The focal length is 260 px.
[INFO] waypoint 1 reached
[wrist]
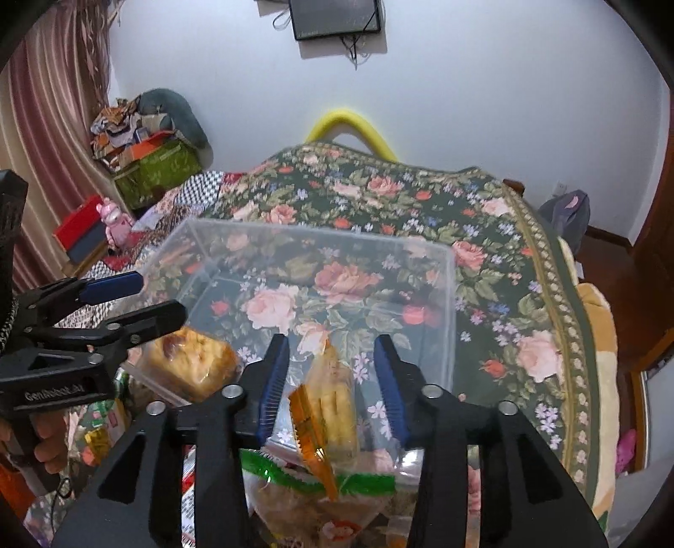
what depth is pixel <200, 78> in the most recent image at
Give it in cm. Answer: Measured from the camera, pixel <200, 78> in the most recent image is 103.8 centimeters away.
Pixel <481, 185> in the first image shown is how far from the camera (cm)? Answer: Relative to the camera, pixel <481, 185> in the first image shown sits at a depth of 40.2 centimeters.
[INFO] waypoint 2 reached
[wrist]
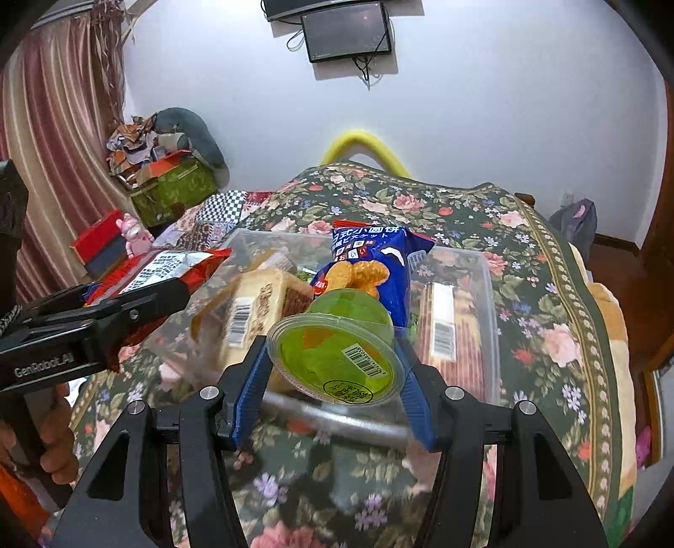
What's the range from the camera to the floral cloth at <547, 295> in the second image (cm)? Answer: The floral cloth at <547, 295> in the second image lies at roughly 24.2 centimeters from the camera.
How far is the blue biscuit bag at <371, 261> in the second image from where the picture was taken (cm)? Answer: The camera is separated from the blue biscuit bag at <371, 261> in the second image by 16.4 centimeters.
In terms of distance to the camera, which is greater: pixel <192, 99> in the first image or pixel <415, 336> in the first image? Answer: Between pixel <192, 99> in the first image and pixel <415, 336> in the first image, the greater distance from the camera belongs to pixel <192, 99> in the first image.
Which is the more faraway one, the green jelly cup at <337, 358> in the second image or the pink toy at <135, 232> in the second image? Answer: Comparing how far the green jelly cup at <337, 358> in the second image and the pink toy at <135, 232> in the second image are from the camera, the farther is the pink toy.
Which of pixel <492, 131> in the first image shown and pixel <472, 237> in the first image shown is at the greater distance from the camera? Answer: Of pixel <492, 131> in the first image shown and pixel <472, 237> in the first image shown, the one sitting further away is pixel <492, 131> in the first image shown.
